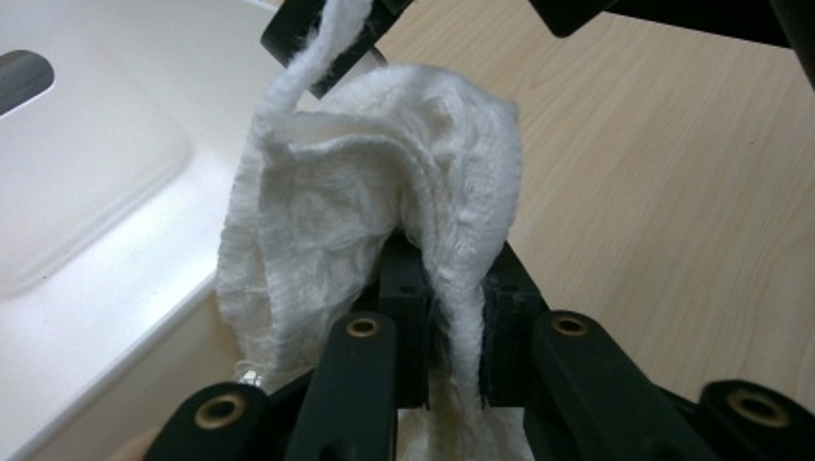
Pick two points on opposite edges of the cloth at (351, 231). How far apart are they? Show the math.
Real span ≈ 6.3 cm
Endpoints: (224, 235), (508, 227)
Apparent span = √((508 - 224)² + (235 - 227)²) = 284 px
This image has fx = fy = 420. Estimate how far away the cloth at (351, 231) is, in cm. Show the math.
Distance from the camera = focal length × real span / apparent span = 420 × 6.3 / 284 = 9.3 cm
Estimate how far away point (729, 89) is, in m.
0.300
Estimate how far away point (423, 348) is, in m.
0.079
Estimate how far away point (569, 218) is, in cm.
25.3
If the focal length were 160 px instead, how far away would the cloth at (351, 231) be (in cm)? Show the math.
Distance from the camera = focal length × real span / apparent span = 160 × 6.3 / 284 = 3.5 cm
